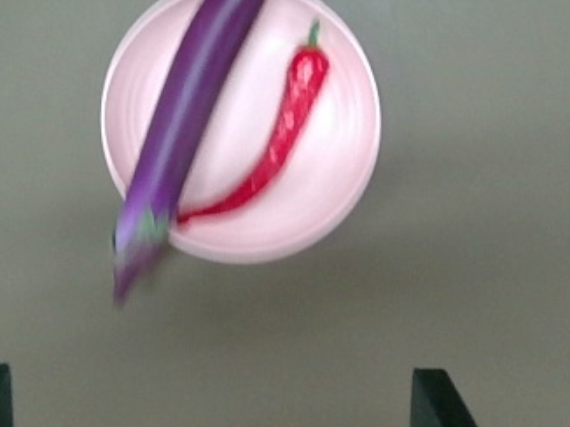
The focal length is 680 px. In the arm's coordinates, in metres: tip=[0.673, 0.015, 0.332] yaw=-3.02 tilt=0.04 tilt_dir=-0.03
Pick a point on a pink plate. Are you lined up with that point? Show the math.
Pink plate: pixel (327, 174)
Where the gripper would land: (260, 174)
Gap right in the picture ≈ 0.049 m
Gap up in the picture ≈ -0.002 m
Picture right, in the arm's axes = (cos(yaw), sin(yaw)) = (cos(-3.02), sin(-3.02)) = (-0.993, -0.121)
Picture up, in the arm's axes = (-sin(yaw), cos(yaw)) = (0.121, -0.993)
Move = gap right · picture right + gap up · picture up = 0.049 · (-0.993, -0.121) + (-0.002) · (0.121, -0.993) = (-0.049, -0.004) m
New position = tip + move = (0.673, 0.015) + (-0.049, -0.004) = (0.624, 0.011) m
Length of the move = √((-0.049)² + (-0.004)²) = 0.049 m
Lined up (within 0.02 m)? 0.049 ≥ 0.02, so no
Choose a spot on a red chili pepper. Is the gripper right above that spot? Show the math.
Red chili pepper: pixel (308, 69)
Where the gripper would land: (260, 174)
Gap right in the picture ≈ 0.035 m
Gap up in the picture ≈ 0.074 m
Picture right, in the arm's axes = (cos(yaw), sin(yaw)) = (cos(-3.02), sin(-3.02)) = (-0.993, -0.121)
Picture up, in the arm's axes = (-sin(yaw), cos(yaw)) = (0.121, -0.993)
Move = gap right · picture right + gap up · picture up = 0.035 · (-0.993, -0.121) + 0.074 · (0.121, -0.993) = (-0.026, -0.078) m
New position = tip + move = (0.673, 0.015) + (-0.026, -0.078) = (0.647, -0.063) m
Length of the move = √((-0.026)² + (-0.078)²) = 0.082 m
Lined up (within 0.02 m)? 0.082 ≥ 0.02, so no
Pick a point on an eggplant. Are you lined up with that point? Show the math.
Eggplant: pixel (214, 37)
Where the gripper would land: (260, 174)
Gap right in the picture ≈ -0.027 m
Gap up in the picture ≈ 0.097 m
Picture right, in the arm's axes = (cos(yaw), sin(yaw)) = (cos(-3.02), sin(-3.02)) = (-0.993, -0.121)
Picture up, in the arm's axes = (-sin(yaw), cos(yaw)) = (0.121, -0.993)
Move = gap right · picture right + gap up · picture up = -0.027 · (-0.993, -0.121) + 0.097 · (0.121, -0.993) = (0.039, -0.093) m
New position = tip + move = (0.673, 0.015) + (0.039, -0.093) = (0.712, -0.078) m
Length of the move = √(0.039² + (-0.093)²) = 0.101 m
Lined up (within 0.02 m)? 0.101 ≥ 0.02, so no
